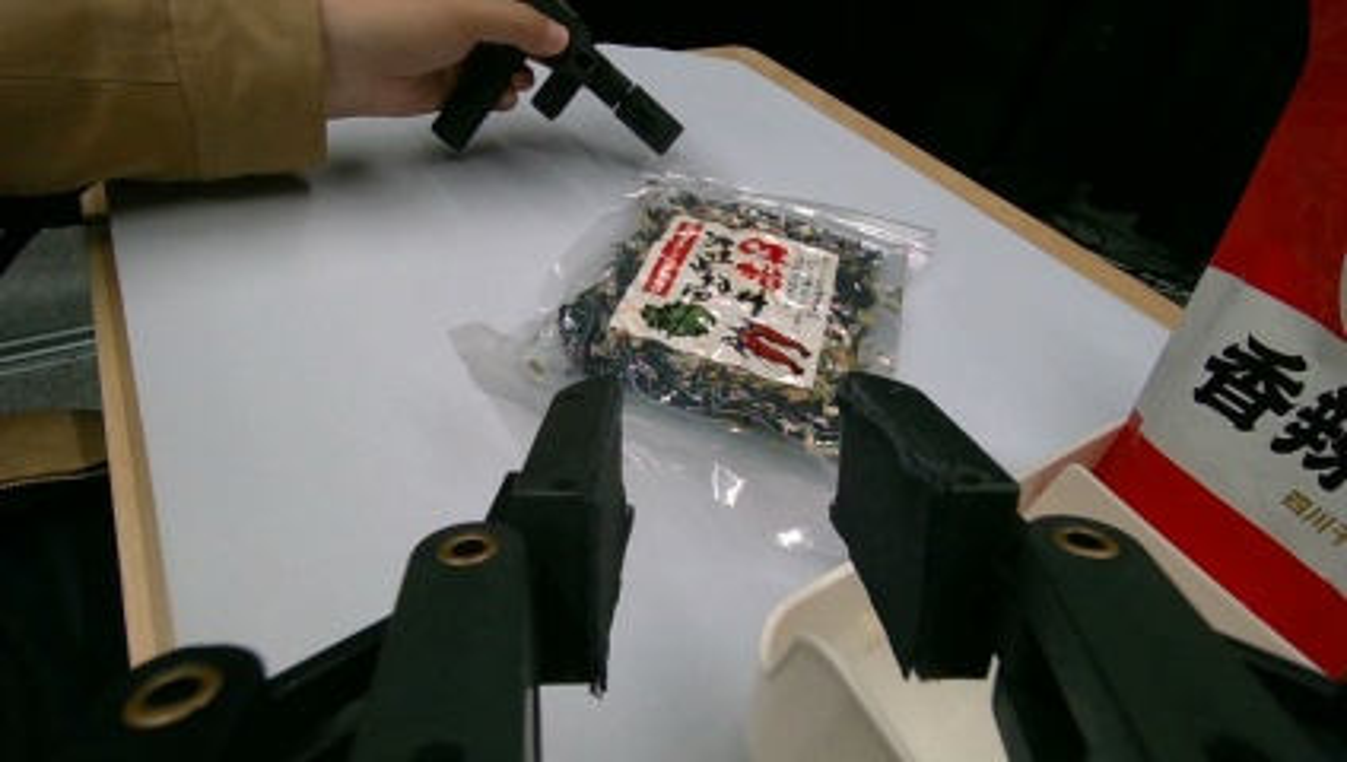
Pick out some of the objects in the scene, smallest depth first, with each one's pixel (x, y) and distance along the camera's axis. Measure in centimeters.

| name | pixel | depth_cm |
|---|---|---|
| white plastic bin | [833, 687] | 14.4 |
| red snack bag | [1234, 449] | 22.0 |

